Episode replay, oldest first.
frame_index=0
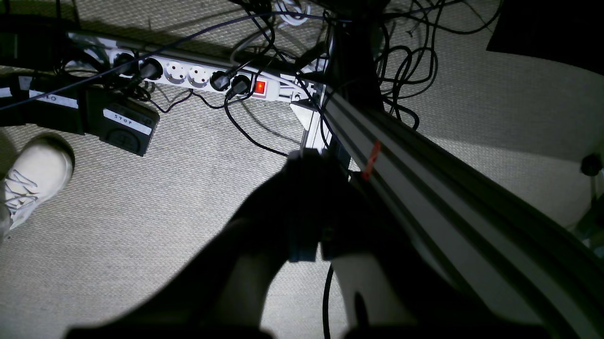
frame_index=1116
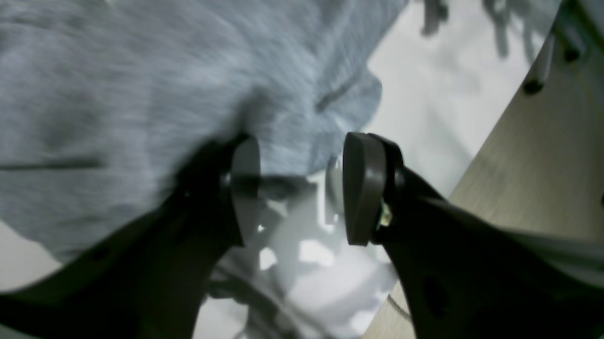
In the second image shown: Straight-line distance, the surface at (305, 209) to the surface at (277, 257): 4 cm.
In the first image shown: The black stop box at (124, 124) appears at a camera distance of 54 cm.
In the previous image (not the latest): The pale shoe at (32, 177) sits 52 cm from the camera.
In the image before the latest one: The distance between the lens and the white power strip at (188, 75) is 48 cm.
